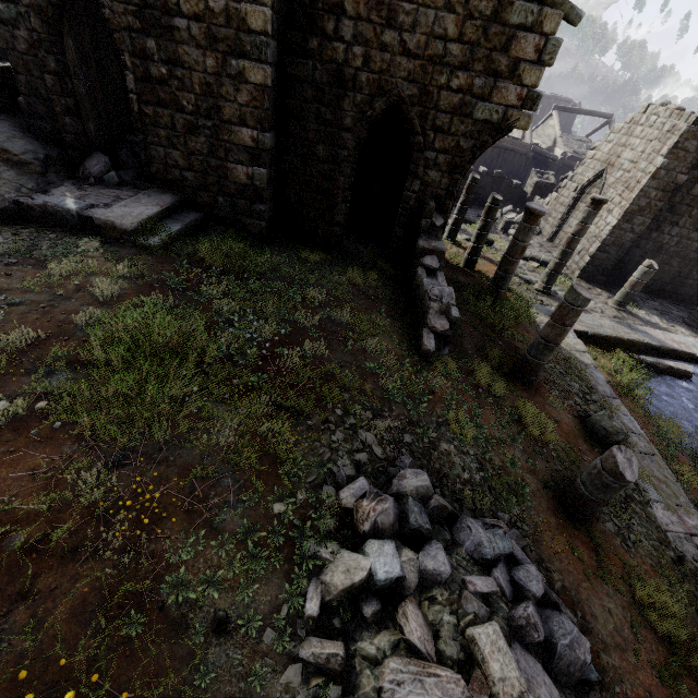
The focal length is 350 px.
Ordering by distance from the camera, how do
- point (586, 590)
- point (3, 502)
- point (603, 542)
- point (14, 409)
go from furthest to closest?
point (603, 542) → point (586, 590) → point (14, 409) → point (3, 502)

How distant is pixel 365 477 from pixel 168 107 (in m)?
9.14

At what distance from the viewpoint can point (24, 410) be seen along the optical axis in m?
3.88

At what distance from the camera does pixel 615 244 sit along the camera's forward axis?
15898mm

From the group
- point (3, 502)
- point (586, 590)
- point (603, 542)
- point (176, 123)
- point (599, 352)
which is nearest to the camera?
point (3, 502)

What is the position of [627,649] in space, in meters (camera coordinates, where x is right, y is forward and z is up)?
(3.76, 4.71, -4.06)

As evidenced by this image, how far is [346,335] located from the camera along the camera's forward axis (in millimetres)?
7051

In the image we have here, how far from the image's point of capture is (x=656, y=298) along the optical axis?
56.6ft

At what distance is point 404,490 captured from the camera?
4.73 metres

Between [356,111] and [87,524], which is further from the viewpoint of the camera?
[356,111]

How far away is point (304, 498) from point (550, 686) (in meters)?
3.12

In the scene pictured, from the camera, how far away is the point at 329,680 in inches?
129

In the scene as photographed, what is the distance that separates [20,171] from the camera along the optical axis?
310 inches

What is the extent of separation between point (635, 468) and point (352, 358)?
486cm

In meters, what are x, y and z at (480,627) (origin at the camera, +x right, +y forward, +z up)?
(1.35, 3.59, -2.87)

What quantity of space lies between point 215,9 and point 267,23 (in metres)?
1.08

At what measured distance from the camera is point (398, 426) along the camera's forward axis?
19.3ft

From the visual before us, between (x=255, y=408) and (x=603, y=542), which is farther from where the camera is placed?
(x=603, y=542)

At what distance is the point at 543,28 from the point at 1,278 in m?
11.2

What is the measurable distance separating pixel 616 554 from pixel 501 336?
5.79m

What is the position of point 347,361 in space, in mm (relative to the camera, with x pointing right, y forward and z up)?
(-30, 6434, -231)

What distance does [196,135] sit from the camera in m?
8.34
